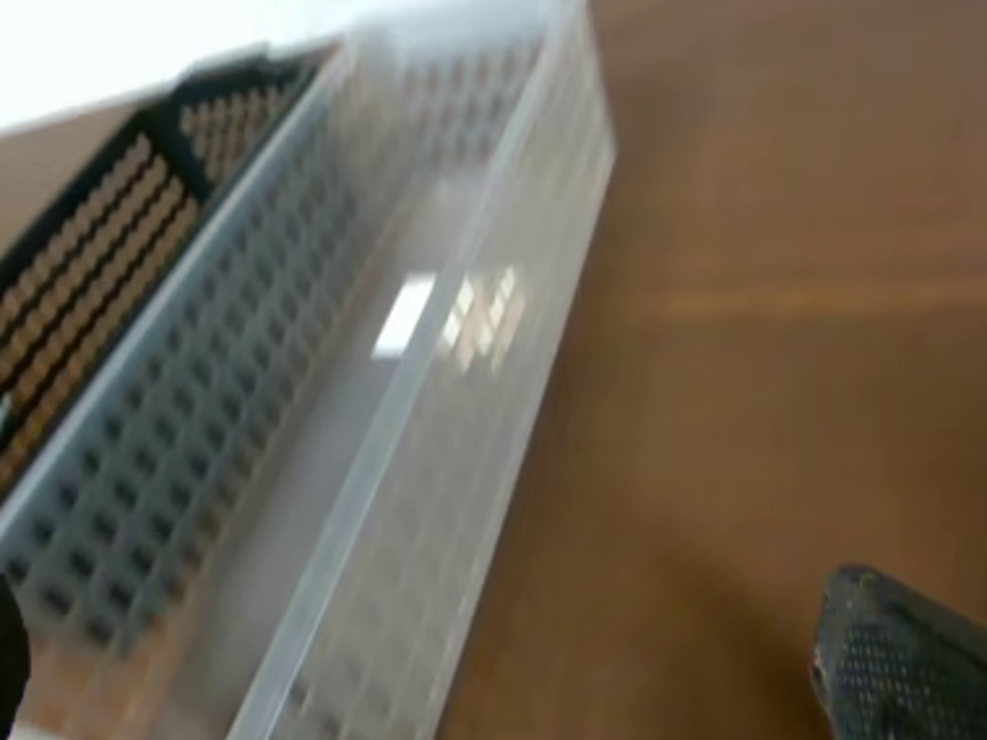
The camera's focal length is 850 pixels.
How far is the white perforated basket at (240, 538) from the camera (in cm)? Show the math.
Real span ≈ 13.8 cm
Edge pixels: (134, 328), (518, 453)
Apparent span = sqrt((518 - 134)^2 + (453 - 328)^2) = 404 px
Distance = focal length * real span / apparent span = 850 * 13.8 / 404 = 29.0 cm
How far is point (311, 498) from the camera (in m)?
0.32
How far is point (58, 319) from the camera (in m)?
0.41
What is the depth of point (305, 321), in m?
0.36
